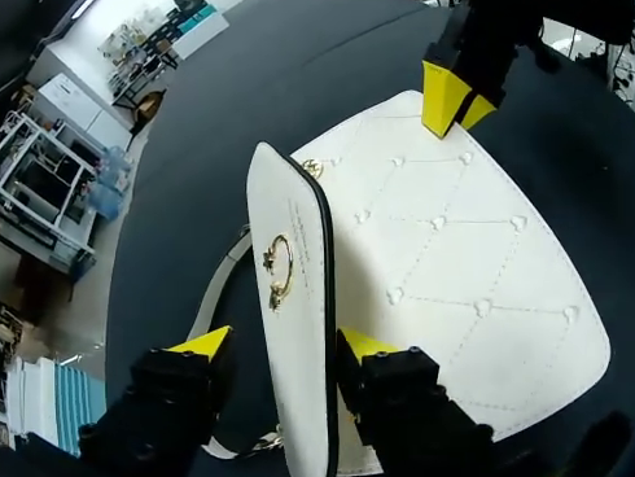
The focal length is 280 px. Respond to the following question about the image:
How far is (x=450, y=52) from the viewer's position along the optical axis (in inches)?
4.24

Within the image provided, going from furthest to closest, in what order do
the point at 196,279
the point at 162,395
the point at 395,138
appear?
the point at 196,279, the point at 395,138, the point at 162,395

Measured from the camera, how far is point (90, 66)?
10.178ft

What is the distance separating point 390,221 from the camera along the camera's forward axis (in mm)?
144

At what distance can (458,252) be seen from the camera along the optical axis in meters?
0.117

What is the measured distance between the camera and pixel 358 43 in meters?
0.340

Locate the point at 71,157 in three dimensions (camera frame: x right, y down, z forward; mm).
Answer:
(-3291, -1117, 2484)

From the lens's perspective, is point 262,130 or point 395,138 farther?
point 262,130

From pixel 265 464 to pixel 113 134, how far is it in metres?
5.084

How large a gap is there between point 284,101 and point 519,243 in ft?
1.079

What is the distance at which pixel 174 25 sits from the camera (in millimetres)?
3229

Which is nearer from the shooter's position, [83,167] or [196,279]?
[196,279]

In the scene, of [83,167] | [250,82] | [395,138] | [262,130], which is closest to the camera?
[395,138]

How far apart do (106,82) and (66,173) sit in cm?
256.0

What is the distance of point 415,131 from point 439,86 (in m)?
0.035

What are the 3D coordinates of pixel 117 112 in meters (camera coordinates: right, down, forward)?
(-3.594, -2.351, 3.640)

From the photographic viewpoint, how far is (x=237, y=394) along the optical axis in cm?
17.4

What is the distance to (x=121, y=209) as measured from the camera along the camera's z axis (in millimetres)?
2511

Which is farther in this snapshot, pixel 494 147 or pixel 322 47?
pixel 322 47

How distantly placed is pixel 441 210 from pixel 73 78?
18.458 ft

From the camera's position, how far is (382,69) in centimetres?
28.1

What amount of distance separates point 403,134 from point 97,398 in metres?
1.740

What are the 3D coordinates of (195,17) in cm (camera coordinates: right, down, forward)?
(-87.6, -171.5, 143.9)
